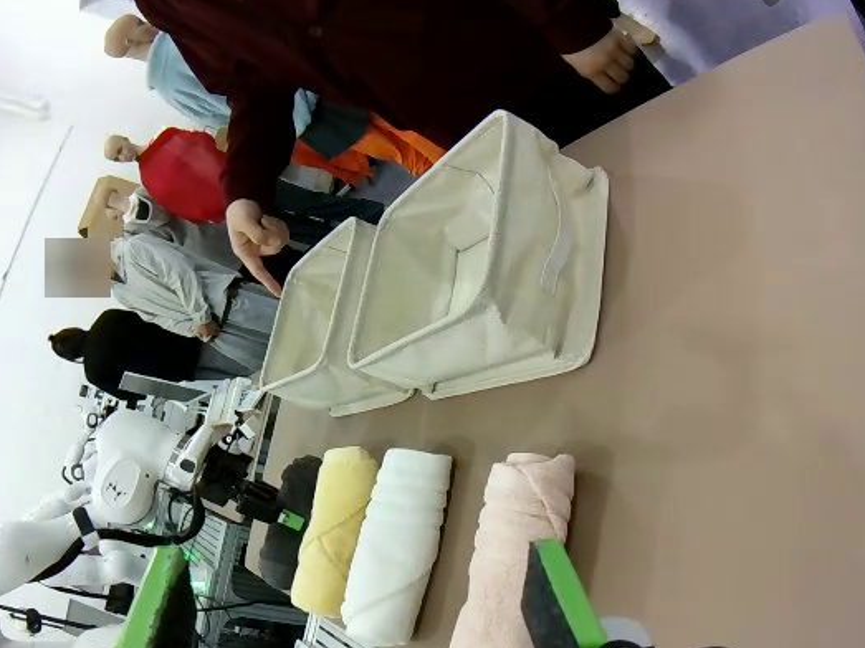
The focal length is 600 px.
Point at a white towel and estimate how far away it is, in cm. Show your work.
Location: (396, 551)
Edges: (370, 643), (423, 453)
Span in pixels = sqrt((423 - 370)**2 + (643 - 453)**2) = 197 px
Physical span ~ 20.7 cm
Distance = focal length * physical span / span in pixels = 600 * 20.7 / 197 = 63.0 cm
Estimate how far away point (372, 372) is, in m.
0.684
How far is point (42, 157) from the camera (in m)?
4.947
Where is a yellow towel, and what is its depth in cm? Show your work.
Location: (344, 480)
Edges: (311, 613), (354, 446)
Span in pixels = sqrt((354 - 311)**2 + (613 - 446)**2) = 172 px
Physical span ~ 22.5 cm
Distance = focal length * physical span / span in pixels = 600 * 22.5 / 172 = 78.5 cm
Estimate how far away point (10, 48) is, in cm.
392.8
